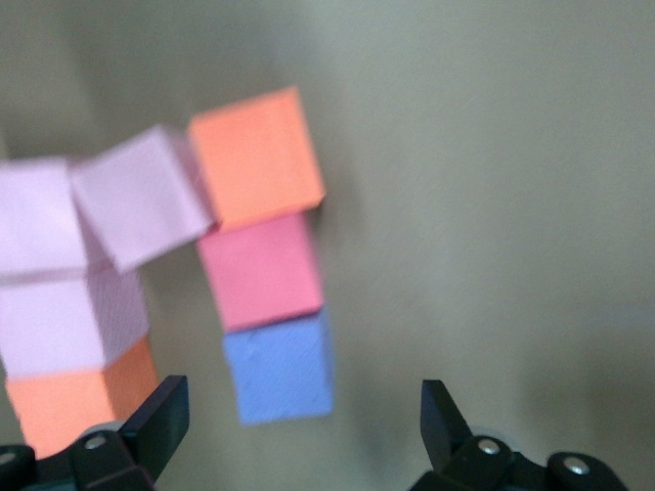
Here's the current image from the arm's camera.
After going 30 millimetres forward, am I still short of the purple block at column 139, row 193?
Yes.

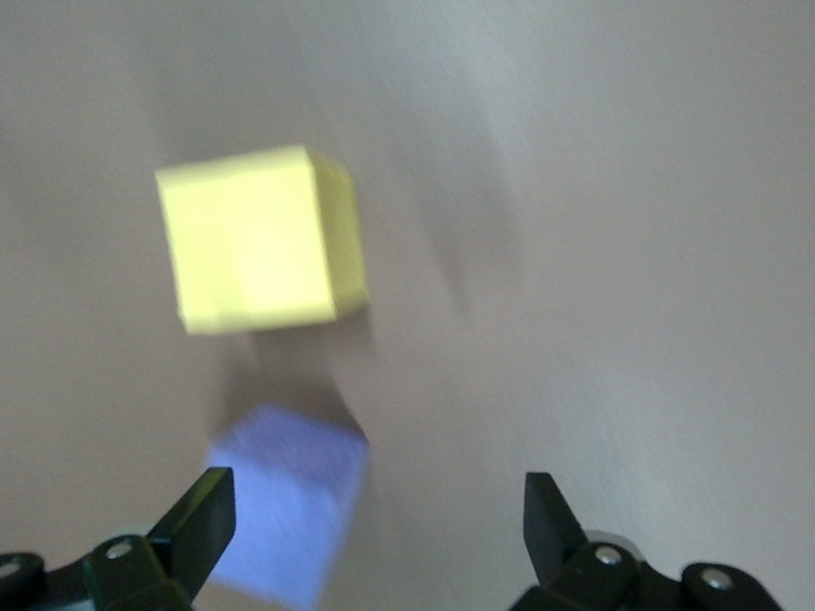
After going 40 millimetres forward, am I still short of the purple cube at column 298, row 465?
Yes.

